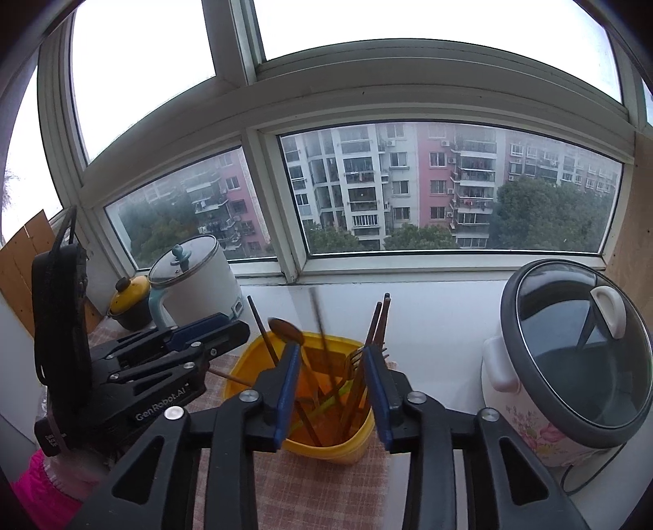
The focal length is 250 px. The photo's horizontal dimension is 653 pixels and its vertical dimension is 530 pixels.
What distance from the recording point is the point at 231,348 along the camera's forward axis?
16.6 centimetres

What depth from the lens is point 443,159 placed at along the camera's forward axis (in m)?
0.389

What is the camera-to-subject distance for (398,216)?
0.485 meters

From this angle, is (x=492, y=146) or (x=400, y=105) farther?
(x=492, y=146)

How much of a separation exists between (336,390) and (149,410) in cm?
21.1

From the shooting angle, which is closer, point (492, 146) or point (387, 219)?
point (492, 146)

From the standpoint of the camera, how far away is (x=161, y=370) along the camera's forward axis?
0.377 feet

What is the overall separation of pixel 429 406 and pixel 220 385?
392 millimetres

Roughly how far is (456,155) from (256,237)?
1.560 feet

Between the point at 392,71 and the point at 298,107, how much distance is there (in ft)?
0.504

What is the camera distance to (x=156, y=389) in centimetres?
9.2

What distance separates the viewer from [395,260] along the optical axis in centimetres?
52.6

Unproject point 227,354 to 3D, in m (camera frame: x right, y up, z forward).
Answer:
(-0.188, -0.132, 0.425)

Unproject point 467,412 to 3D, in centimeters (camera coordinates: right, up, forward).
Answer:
(18.8, -17.5, 27.1)

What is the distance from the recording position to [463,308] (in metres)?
0.417

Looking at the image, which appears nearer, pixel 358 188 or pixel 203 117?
pixel 203 117

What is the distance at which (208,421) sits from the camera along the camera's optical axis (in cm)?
7.0

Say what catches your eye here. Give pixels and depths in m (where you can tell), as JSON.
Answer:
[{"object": "small yellow-lidded pot", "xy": [129, 302], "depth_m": 0.483}, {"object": "flowered rice cooker", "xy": [571, 367]}, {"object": "metal spoon", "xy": [286, 330], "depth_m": 0.254}, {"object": "fork", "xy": [354, 357], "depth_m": 0.230}, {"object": "yellow utensil tub", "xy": [245, 367], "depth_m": 0.242}]
